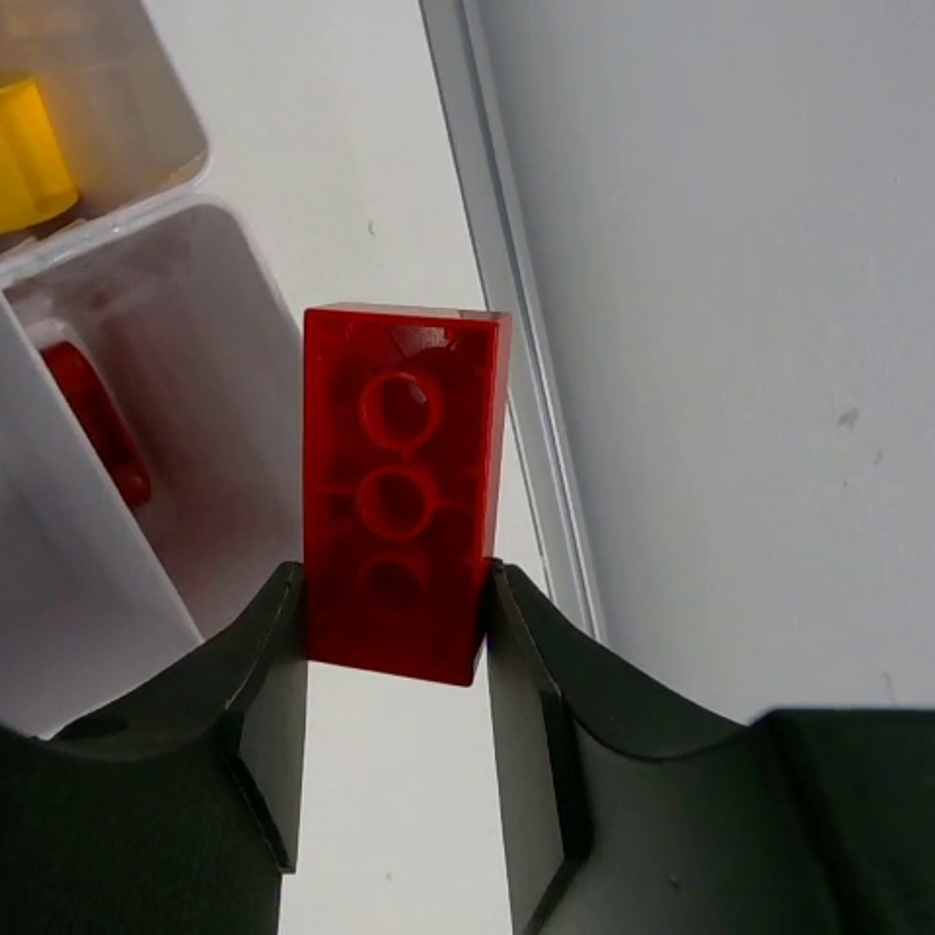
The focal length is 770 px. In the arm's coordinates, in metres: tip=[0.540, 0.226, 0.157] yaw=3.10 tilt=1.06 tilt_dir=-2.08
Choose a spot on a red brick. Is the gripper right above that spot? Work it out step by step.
Red brick: pixel (400, 468)
Going straight down, the gripper lands at: (399, 588)
Error right in the picture ≈ -0.015 m
Error up in the picture ≈ 0.022 m
Picture right, in the arm's axes = (cos(yaw), sin(yaw)) = (cos(3.10), sin(3.10)) = (-0.999, 0.042)
Picture up, in the arm's axes = (-sin(yaw), cos(yaw)) = (-0.042, -0.999)
Move = error right × picture right + error up × picture up = -0.015 × (-0.999, 0.042) + 0.022 × (-0.042, -0.999) = (0.014, -0.023) m
Goal = tip + move = (0.540, 0.226) + (0.014, -0.023) = (0.554, 0.203) m
Distance to move = √(0.014² + (-0.023)²) = 0.027 m
Lined up (within 0.02 m)? 0.027 ≥ 0.02, so no
